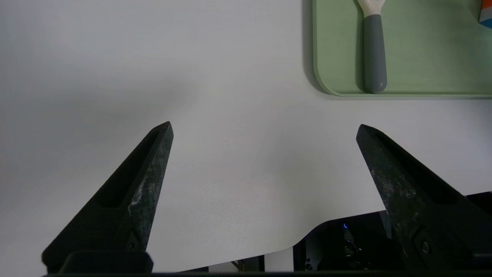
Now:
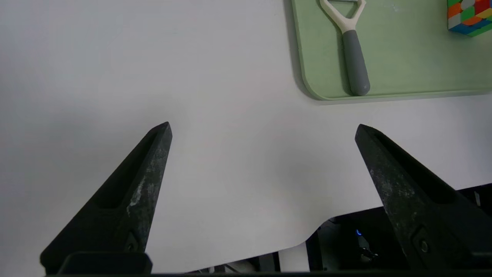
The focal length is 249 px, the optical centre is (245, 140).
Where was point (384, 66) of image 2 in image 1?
[404, 61]
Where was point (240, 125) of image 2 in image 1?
[238, 118]
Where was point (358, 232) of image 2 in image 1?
[345, 225]
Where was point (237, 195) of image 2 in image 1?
[228, 195]
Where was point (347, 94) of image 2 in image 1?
[360, 91]
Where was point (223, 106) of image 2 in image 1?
[220, 94]
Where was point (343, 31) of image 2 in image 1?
[365, 15]
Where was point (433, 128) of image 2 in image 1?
[442, 133]
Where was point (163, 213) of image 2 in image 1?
hidden
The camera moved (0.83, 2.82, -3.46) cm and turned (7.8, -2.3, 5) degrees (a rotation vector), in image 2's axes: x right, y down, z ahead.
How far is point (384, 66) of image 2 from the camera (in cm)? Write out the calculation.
Same point in image 1: (404, 61)
Lens distortion: small
Corrected for the turn = (404, 61) rotated by (-7.8, 2.3, -5) degrees = (406, 82)
Shift in x = 406 - 384 = 22 px
Pixels from centre = 406 - 245 = 161 px
Depth = (focal length * move right - pixels from centre * move ahead) / shift = (249 * 0.83 - 161 * (-3.46)) / 22 = (206.67 - (-557.06)) / 22 = 763.73 / 22 = 34.7 cm
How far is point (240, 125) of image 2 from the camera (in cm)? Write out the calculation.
Same point in image 1: (238, 118)
Lens distortion: small
Corrected for the turn = (238, 118) rotated by (-7.8, 2.3, -5) degrees = (248, 152)
Shift in y = 152 - 125 = 27 px
Pixels from centre = 152 - 140 = 12 px
Depth = (focal length * move down - pixels from centre * move ahead) / shift = (249 * 2.82 - 12 * (-3.46)) / 27 = (702.18 - (-41.52)) / 27 = 743.7 / 27 = 27.5 cm
